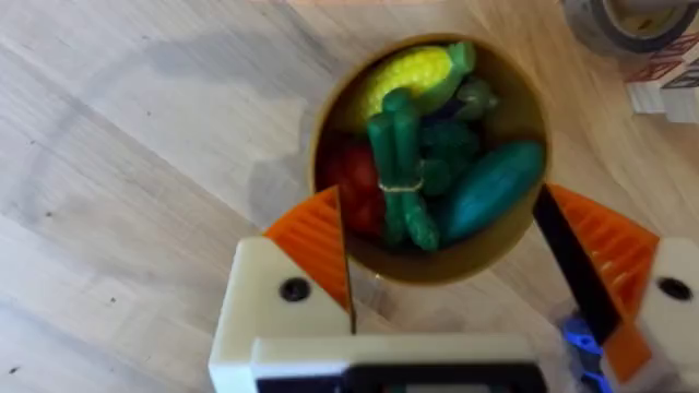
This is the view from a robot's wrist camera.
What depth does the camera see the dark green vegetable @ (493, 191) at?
23.8 cm

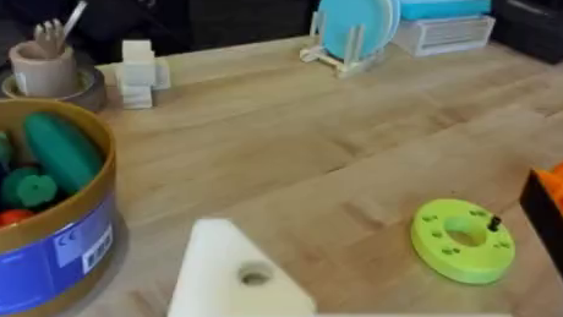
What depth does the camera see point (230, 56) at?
66.4 cm

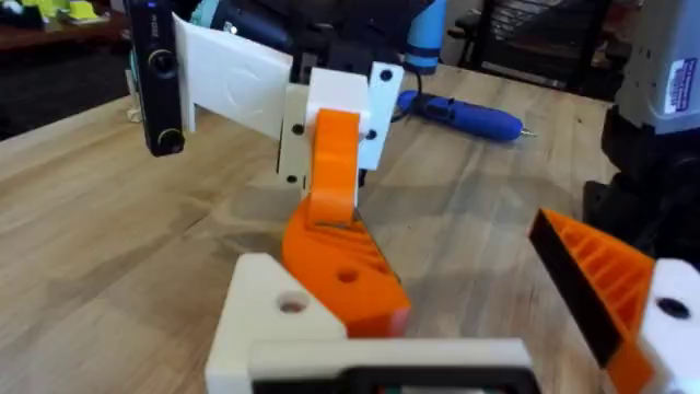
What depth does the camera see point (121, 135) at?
55.6 cm

